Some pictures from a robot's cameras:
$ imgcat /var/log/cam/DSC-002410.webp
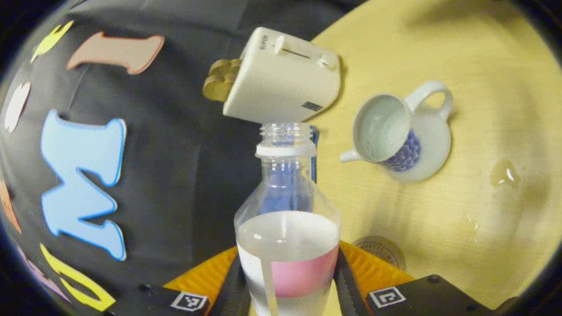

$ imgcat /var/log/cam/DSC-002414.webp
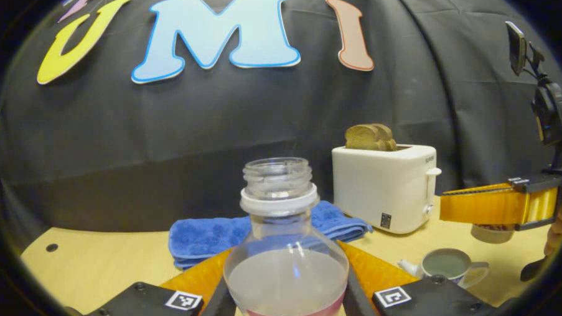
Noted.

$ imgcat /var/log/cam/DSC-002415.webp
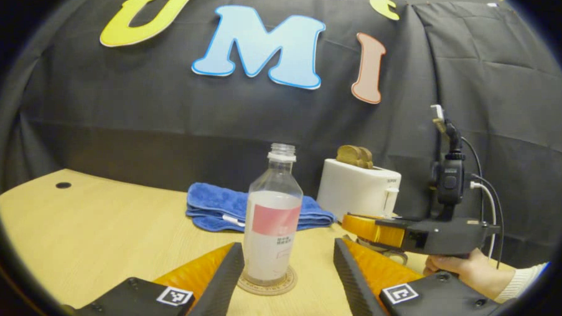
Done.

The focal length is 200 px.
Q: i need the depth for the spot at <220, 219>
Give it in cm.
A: 39.6 cm
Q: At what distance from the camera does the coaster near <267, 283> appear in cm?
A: 22.1 cm
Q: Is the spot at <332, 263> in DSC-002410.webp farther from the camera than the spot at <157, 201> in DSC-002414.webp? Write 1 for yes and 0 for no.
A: 0
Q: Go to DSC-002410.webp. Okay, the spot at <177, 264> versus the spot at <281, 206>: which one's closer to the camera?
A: the spot at <281, 206>
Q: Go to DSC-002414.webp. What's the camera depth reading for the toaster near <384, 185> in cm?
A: 32.3 cm
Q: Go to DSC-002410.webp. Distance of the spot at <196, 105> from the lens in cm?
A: 39.3 cm
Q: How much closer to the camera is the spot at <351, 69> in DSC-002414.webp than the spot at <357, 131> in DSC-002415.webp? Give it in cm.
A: 15.4 cm
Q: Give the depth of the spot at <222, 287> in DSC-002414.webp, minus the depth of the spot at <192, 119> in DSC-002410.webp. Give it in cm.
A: -31.6 cm
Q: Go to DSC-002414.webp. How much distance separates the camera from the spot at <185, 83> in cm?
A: 34.6 cm
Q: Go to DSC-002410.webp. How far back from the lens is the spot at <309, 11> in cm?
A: 31.5 cm
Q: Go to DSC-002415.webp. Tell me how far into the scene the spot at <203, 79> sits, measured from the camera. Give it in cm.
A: 47.2 cm
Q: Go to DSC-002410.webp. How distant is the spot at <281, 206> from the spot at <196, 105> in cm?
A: 38.5 cm
